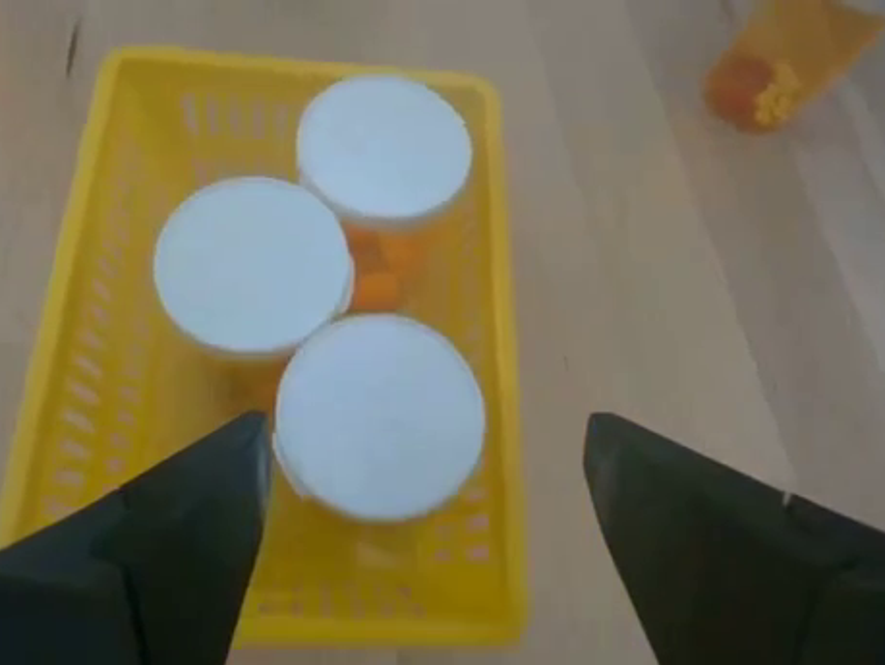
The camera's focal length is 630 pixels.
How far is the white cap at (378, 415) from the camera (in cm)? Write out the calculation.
Physical span ≈ 4.5 cm
Edges: (378, 316), (378, 520)
Span in the image = 520 − 316 = 204 px
Depth = focal length × physical span / span in the image = 630 × 4.5 / 204 = 13.9 cm
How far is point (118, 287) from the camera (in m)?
0.174
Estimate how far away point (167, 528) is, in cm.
6.8
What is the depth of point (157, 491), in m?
0.076
